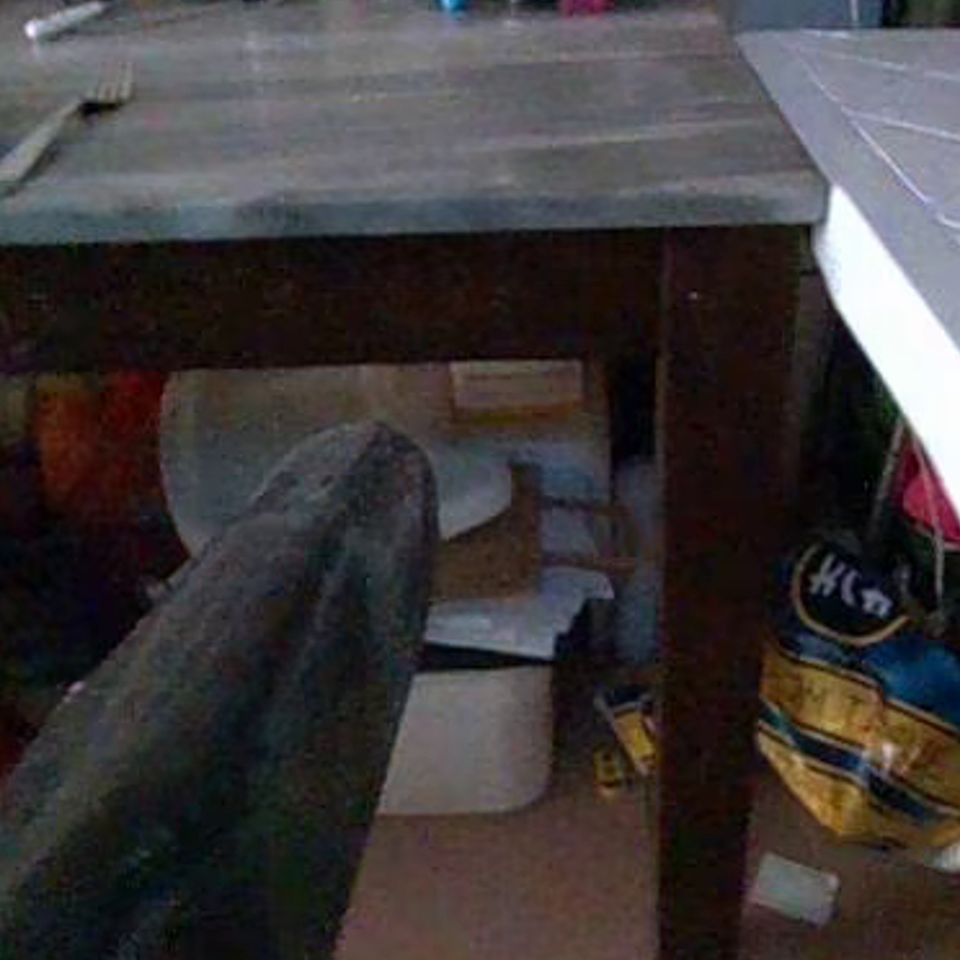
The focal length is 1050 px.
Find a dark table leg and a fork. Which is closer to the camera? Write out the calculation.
Dark table leg: pixel (729, 280), depth ~ 46.2 cm
Fork: pixel (109, 91), depth ~ 54.2 cm
Comparison: 46.2 < 54.2
Answer: dark table leg
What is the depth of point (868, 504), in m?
0.991
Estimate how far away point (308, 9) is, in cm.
73.7
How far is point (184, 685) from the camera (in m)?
0.063
